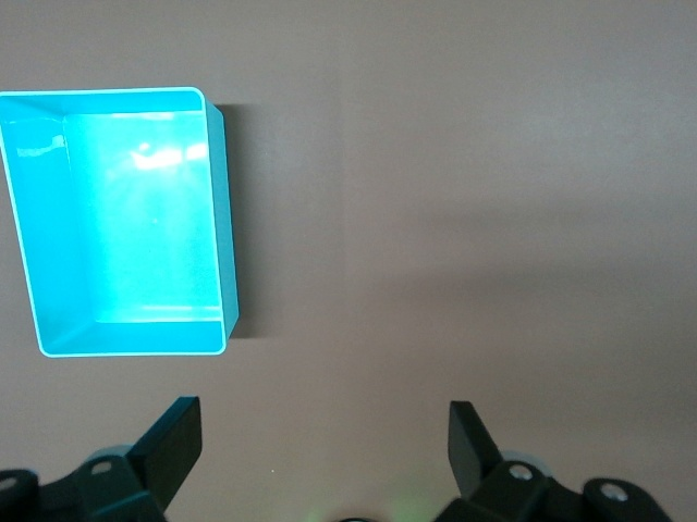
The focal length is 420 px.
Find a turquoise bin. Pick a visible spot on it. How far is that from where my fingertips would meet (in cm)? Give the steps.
Where the fingertips would meet: at (325, 425), depth ≈ 16.4 cm
Turquoise bin: at (117, 173), depth ≈ 58.2 cm
Forward = object depth − fingertip depth = 58.2 − 16.4 = 41.8 cm
Right of the fingertips ≈ -31.6 cm
Down from the fingertips ≈ -19.1 cm
Total distance = √(forward² + right² + down²) = √(41.8² + (-31.6)² + (-19.1)²) = 55.8 cm
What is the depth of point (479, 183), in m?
0.585
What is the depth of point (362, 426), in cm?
66.5
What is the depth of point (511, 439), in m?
0.670
